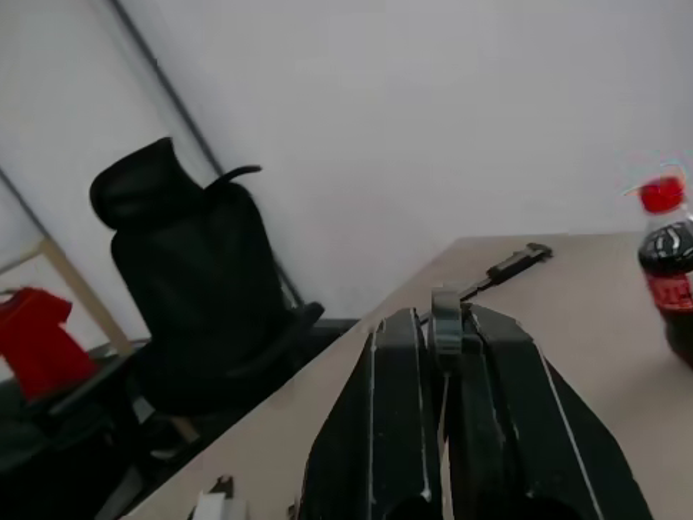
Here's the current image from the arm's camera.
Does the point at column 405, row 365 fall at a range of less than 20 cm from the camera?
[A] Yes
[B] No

A

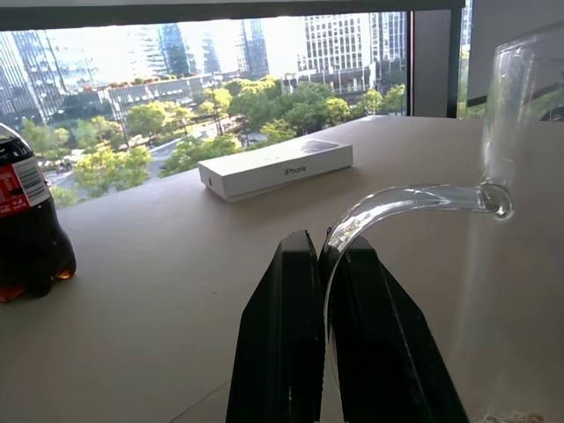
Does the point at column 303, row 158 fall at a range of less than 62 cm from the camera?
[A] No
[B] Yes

B

